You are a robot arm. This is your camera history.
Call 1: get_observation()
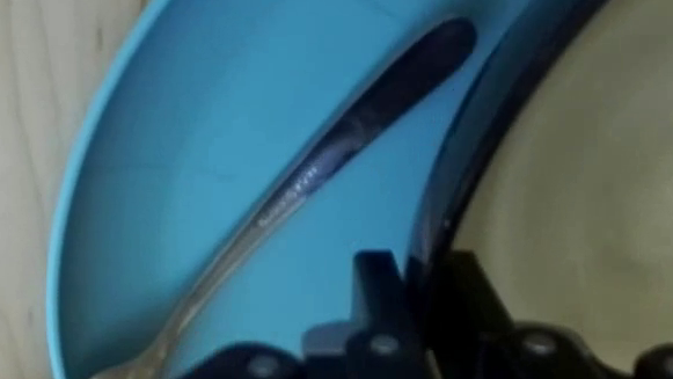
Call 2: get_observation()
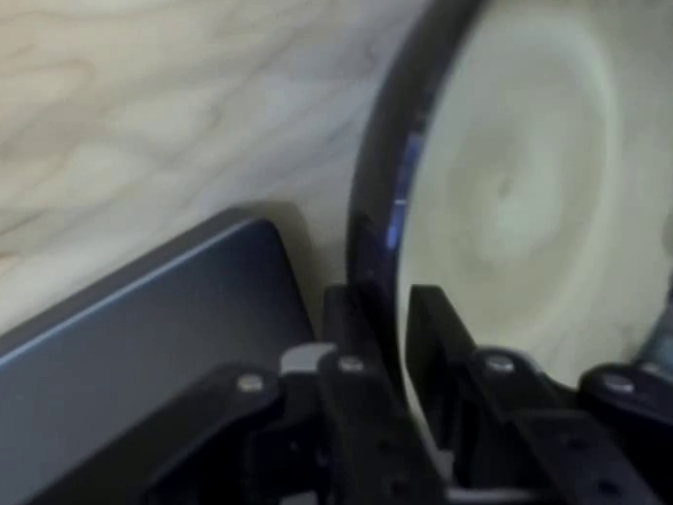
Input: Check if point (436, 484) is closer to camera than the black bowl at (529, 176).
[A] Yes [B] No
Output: [A] Yes
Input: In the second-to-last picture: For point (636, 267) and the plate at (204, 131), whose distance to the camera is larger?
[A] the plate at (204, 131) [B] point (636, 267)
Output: [B] point (636, 267)
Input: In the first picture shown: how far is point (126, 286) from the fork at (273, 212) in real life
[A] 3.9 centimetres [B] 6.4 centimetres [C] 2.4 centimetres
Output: [A] 3.9 centimetres
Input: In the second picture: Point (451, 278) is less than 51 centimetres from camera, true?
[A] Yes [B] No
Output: [A] Yes
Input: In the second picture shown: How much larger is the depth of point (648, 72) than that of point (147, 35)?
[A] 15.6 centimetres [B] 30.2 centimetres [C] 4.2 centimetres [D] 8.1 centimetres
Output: [C] 4.2 centimetres
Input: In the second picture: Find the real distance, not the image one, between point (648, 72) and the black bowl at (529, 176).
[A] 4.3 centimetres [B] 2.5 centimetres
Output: [A] 4.3 centimetres
